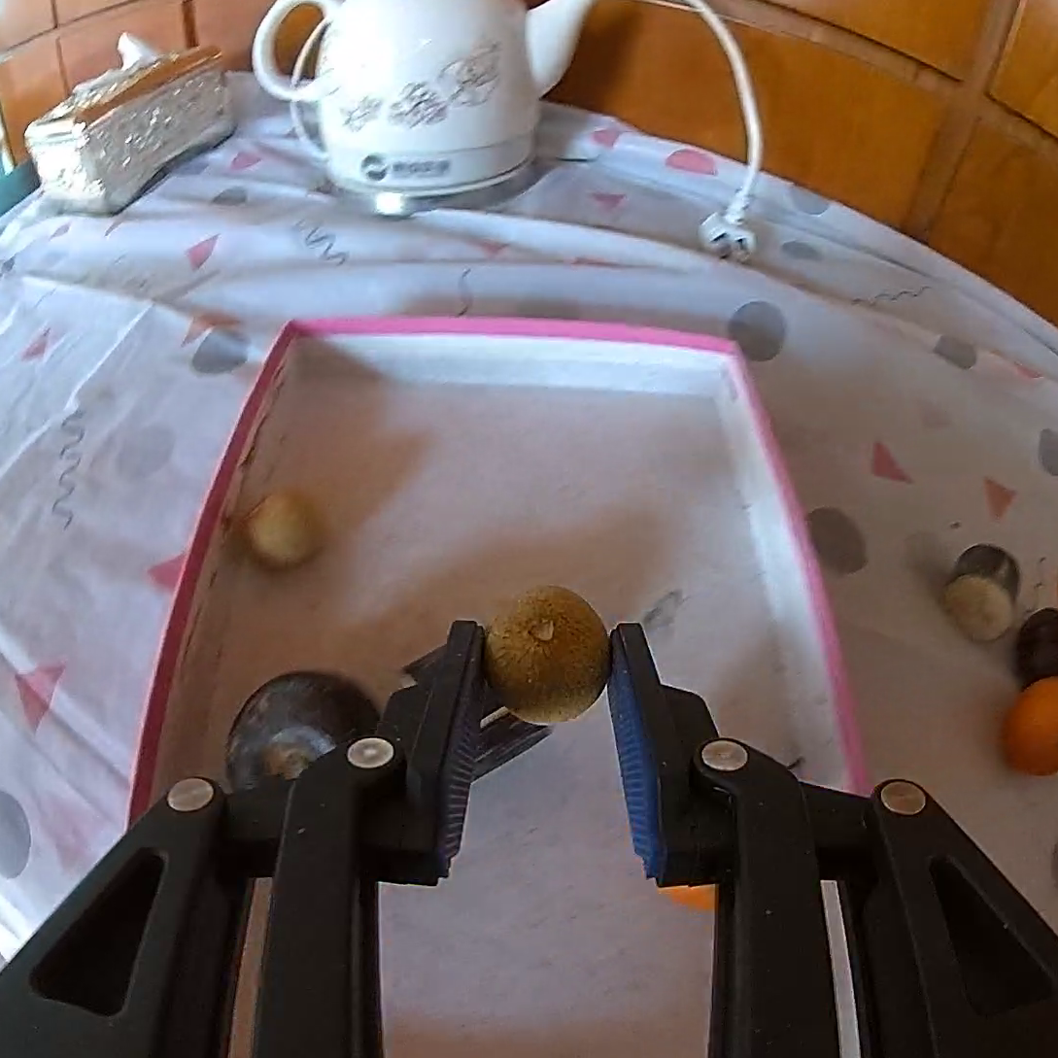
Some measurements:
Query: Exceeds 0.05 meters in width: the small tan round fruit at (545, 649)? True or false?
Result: false
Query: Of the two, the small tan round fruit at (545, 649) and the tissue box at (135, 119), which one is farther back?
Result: the tissue box
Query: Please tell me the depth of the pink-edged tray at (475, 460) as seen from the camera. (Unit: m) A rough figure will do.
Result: ~0.22 meters
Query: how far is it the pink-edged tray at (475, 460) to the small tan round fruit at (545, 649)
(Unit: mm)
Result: ~123 millimeters
